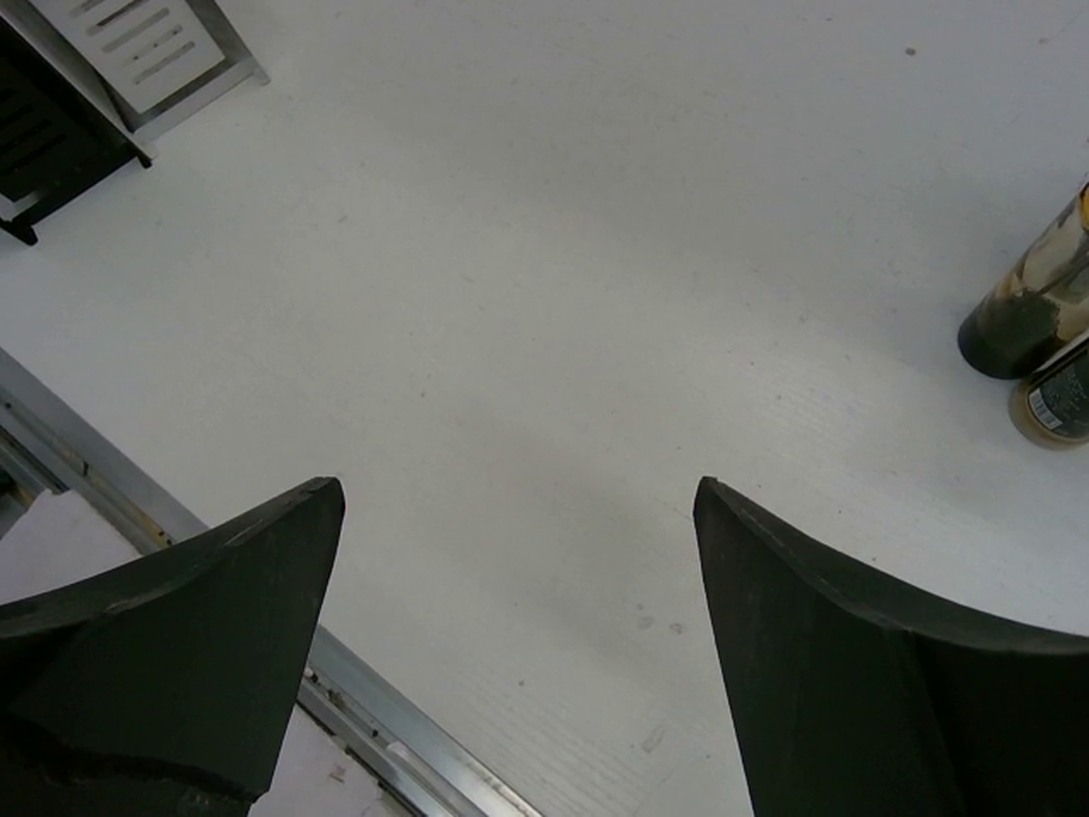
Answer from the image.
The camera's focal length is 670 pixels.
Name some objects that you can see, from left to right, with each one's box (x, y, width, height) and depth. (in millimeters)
- white slotted rack: [34, 0, 191, 112], 446 mm
- glass bottle: [958, 186, 131, 194], 284 mm
- glass bottle: [1009, 337, 80, 112], 301 mm

